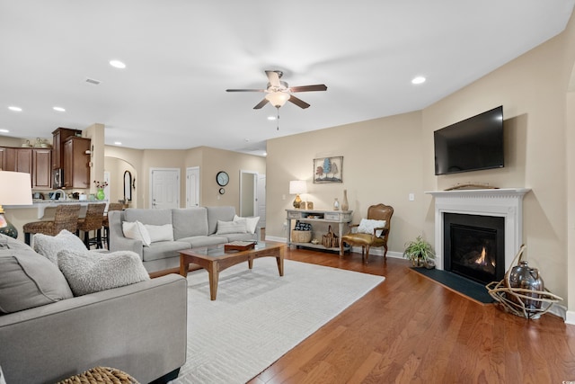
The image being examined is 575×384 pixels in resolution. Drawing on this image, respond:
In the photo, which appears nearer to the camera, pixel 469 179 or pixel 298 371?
pixel 298 371

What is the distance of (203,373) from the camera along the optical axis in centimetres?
170

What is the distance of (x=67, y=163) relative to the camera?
224 inches

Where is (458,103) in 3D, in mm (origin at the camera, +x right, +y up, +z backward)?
(2439, 1255, -3830)

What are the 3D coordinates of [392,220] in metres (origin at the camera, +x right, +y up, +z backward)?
(1.95, -0.54, -5.00)

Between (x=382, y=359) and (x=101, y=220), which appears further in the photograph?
(x=101, y=220)

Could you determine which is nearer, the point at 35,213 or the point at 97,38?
the point at 97,38

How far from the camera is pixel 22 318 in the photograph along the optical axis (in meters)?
1.09

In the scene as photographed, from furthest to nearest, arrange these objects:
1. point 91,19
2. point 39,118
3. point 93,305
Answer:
point 39,118 > point 91,19 > point 93,305

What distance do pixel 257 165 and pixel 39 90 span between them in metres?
6.26

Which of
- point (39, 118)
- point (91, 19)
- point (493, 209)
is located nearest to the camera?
point (91, 19)

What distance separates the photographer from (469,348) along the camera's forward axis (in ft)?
6.60

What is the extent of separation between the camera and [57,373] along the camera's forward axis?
1146mm

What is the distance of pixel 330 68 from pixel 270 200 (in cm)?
423

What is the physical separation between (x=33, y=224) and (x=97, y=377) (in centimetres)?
426

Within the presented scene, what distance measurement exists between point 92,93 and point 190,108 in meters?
1.35

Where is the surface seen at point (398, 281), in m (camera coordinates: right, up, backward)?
(1.48, -1.20, -3.59)

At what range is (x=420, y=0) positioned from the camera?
2090 mm

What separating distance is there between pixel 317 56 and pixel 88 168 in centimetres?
539

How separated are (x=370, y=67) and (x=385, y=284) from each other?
2.69m

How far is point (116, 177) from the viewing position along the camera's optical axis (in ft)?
29.6

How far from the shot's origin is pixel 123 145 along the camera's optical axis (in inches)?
308

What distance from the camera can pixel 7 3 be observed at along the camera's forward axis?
2.11 meters
